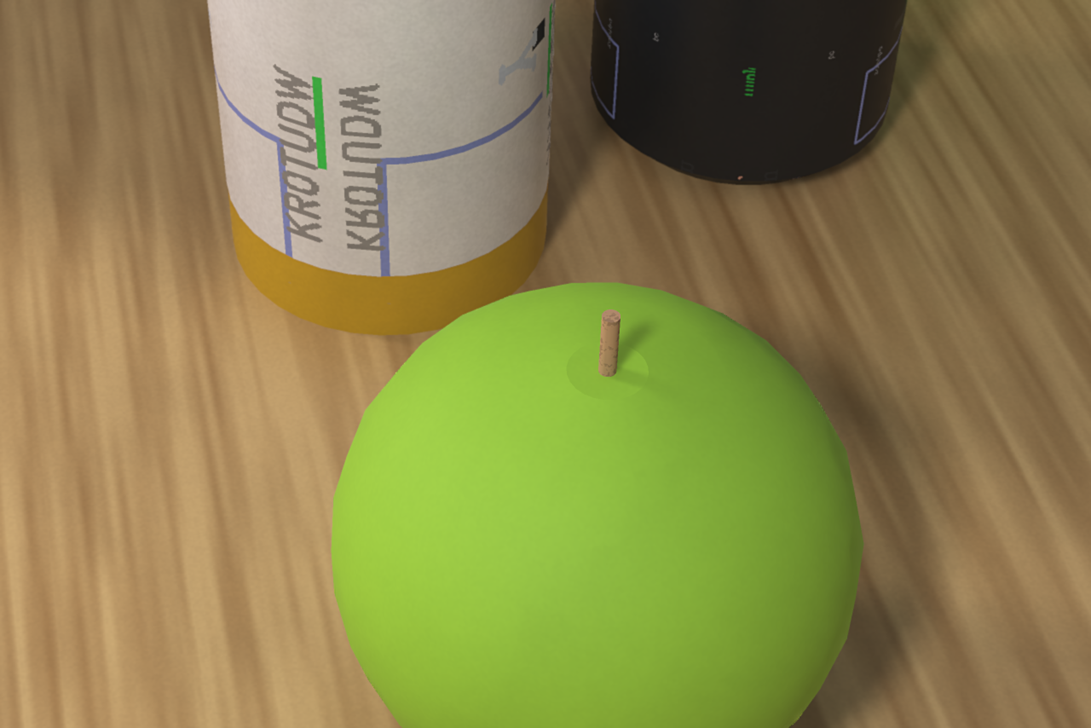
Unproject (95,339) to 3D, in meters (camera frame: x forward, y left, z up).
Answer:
(0.384, 0.083, 0.004)

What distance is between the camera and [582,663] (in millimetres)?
270

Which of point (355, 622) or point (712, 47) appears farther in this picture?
point (712, 47)

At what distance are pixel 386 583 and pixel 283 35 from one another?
0.352ft

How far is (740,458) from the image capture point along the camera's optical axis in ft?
0.908

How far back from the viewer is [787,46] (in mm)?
390

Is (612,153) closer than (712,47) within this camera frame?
No

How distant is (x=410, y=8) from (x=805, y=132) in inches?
4.01

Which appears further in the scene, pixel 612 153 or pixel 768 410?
pixel 612 153

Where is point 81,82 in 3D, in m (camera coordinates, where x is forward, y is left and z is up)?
(0.439, 0.098, 0.060)

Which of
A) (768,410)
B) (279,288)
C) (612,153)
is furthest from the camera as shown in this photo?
(612,153)

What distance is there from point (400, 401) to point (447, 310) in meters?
0.097

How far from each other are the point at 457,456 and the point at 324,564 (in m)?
0.078

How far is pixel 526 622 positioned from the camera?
0.270 metres

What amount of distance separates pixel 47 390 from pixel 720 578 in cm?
15.5

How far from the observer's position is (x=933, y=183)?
0.423m

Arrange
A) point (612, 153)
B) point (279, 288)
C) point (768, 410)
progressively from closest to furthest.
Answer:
1. point (768, 410)
2. point (279, 288)
3. point (612, 153)

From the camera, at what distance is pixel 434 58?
34.4 cm

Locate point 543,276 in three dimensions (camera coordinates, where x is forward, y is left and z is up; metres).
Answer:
(0.400, 0.000, 0.017)

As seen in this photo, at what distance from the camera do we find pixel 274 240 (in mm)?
380

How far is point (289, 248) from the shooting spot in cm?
37.8

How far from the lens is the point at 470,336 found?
11.52 inches

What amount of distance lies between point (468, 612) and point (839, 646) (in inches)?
2.30
